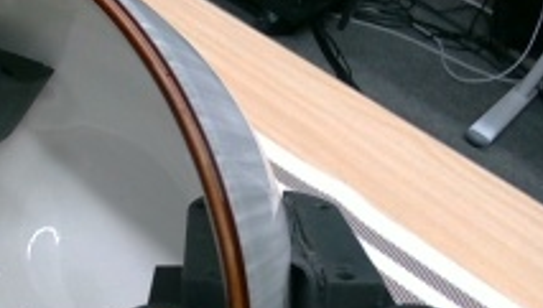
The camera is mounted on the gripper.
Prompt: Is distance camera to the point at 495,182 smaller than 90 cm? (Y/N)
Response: Y.

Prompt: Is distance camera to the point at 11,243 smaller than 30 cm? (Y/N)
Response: Y.

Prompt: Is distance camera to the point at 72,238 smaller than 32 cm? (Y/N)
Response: Y.

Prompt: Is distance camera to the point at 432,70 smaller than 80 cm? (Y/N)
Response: N.

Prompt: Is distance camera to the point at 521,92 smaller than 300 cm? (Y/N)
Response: Y.

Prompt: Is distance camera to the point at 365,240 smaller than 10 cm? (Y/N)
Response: N.

